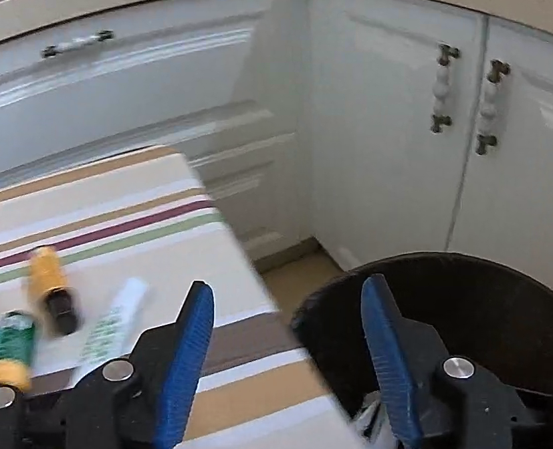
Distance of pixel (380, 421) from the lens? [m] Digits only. 0.391
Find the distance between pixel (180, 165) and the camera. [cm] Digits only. 37.4
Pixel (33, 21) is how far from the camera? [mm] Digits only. 488
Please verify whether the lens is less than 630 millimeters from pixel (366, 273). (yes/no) yes
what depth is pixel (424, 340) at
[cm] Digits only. 9.0
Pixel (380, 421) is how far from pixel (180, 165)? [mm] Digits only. 333
